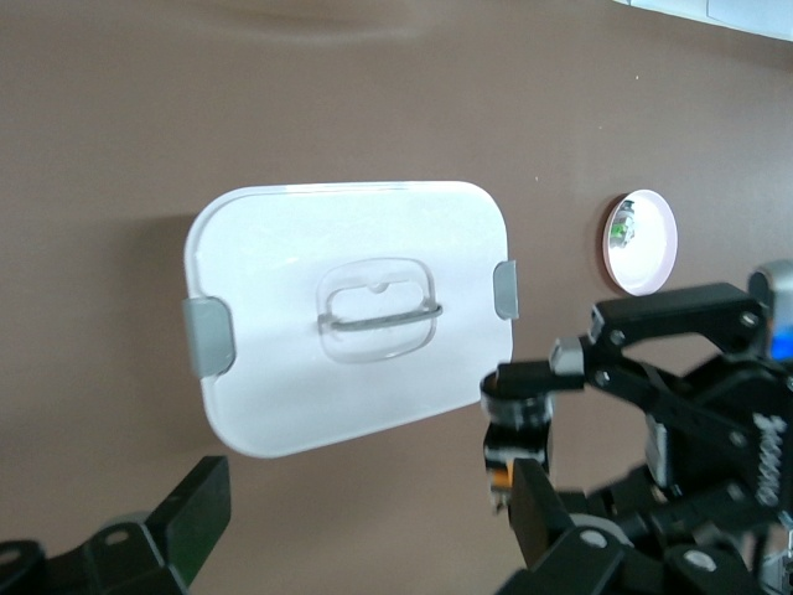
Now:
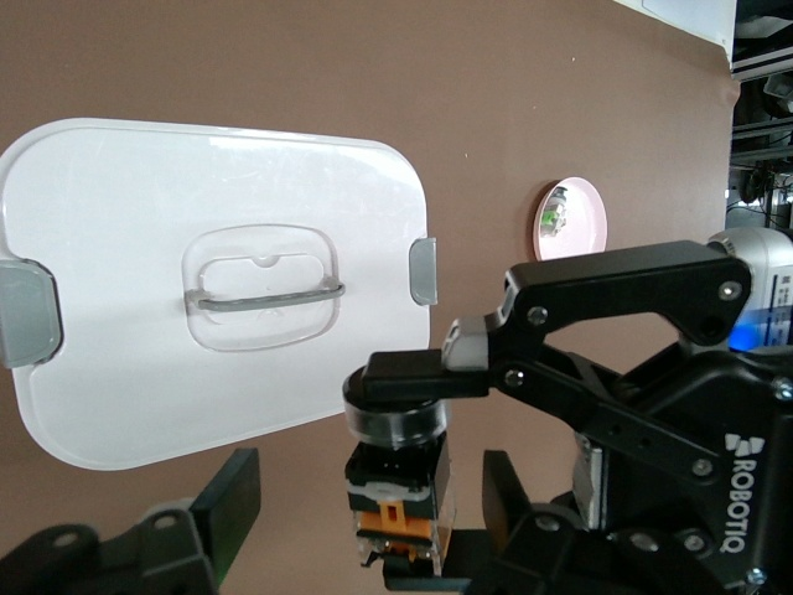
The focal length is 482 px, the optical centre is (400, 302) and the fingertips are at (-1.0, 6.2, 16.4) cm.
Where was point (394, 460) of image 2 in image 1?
[517, 438]
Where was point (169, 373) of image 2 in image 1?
[308, 381]
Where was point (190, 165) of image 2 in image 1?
[320, 216]
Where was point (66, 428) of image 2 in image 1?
[238, 423]
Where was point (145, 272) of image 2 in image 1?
[290, 301]
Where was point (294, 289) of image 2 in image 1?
[400, 310]
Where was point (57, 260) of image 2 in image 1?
[231, 296]
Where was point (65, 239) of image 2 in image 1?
[236, 280]
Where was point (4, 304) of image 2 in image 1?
[199, 331]
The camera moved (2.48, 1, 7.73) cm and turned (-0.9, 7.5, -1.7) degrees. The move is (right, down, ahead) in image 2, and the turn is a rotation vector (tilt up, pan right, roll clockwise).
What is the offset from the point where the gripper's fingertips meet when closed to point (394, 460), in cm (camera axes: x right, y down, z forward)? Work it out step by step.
Same point in image 1: (517, 438)
Lens distortion: small
Corrected for the turn = (517, 438) rotated by (0.9, -7.5, 1.7) degrees = (448, 429)
Shift in x = 448 − 394 = 54 px
Pixels from centre = 448 − 400 = 48 px
Depth = (focal length × move right − pixels from centre × move ahead) ÷ shift = (482 × 2.48 − 48 × 7.73) ÷ 54 = (1195.36 − 371.04) ÷ 54 = 824.32 ÷ 54 = 15.3 cm
Right of the camera = (x − centre x) × depth ÷ focal length = (394 − 400) × 15.3 ÷ 482 = -0.2 cm
Down from the camera = (y − centre y) × depth ÷ focal length = (460 − 302) × 15.3 ÷ 482 = 5.0 cm
Offset = (right, down, depth) − fingertips = (-0.2, 5.0, 15.3) − (-1.0, 6.2, 16.4) = (0.8, -1.2, -1.1) cm
Is that point where the fingertips would close? maybe
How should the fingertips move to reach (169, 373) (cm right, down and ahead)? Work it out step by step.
Same point in image 1: (308, 381)
Lens distortion: small
Corrected for the turn = (308, 381) rotated by (0.9, -7.5, 1.7) degrees = (239, 372)
Shift in x = 239 − 169 = 70 px
Pixels from centre = 239 − 400 = -161 px
Depth = (focal length × move right − pixels from centre × move ahead) ÷ shift = (482 × 2.48 − (-161) × 7.73) ÷ 70 = (1195.36 − (-1244.53)) ÷ 70 = 2439.89 ÷ 70 = 34.9 cm
Right of the camera ≈ -16.9 cm
Down from the camera ≈ 5.2 cm
Offset = (right, down, depth) − fingertips = (-16.9, 5.2, 34.9) − (-1.0, 6.2, 16.4) = (-15.9, -1.0, 18.5) cm
Is that point where the fingertips would close? no
